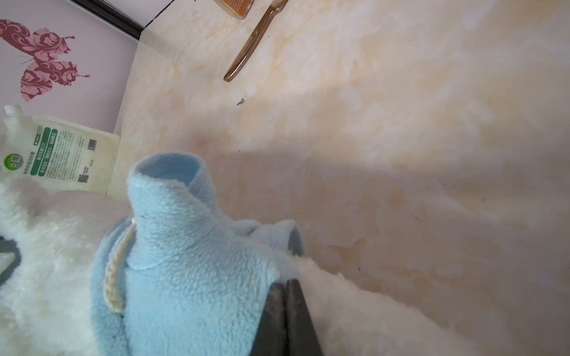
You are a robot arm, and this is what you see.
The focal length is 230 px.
(1) Could you estimate how far the spot at pixel (376, 126) is from the camera? In centimeters, please. Tell me briefly.
Solution: I'd estimate 16.3 centimeters.
(2) I'm wondering how far the spot at pixel (345, 4) is from the spot at pixel (217, 90). In centimeters, please. Tell me briefly.
Solution: About 19.0 centimeters apart.
(3) Tell me the distance between the camera and the spot at pixel (178, 30). In centimeters, please. Tell me briefly.
Solution: The depth is 45.2 centimeters.
(4) From the spot at pixel (163, 29), how far is the spot at pixel (452, 78)? In centimeters, please. Tell me briefly.
Solution: Approximately 60.0 centimeters.
(5) What's the spatial distance between the spot at pixel (178, 30) and the spot at pixel (376, 126)? In centimeters, please. Tell me briefly.
Solution: That's roughly 47.6 centimeters.
